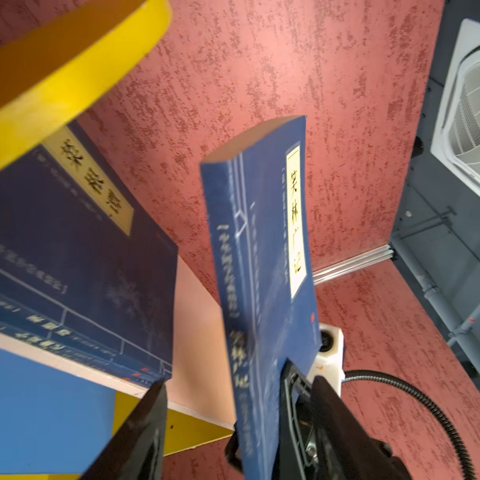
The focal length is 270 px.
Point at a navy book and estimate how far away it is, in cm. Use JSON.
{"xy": [43, 257], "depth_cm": 14.1}
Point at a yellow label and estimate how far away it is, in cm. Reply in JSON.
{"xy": [297, 257], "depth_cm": 18.9}
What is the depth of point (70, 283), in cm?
15.4
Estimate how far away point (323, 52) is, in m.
0.449
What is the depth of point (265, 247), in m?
0.119
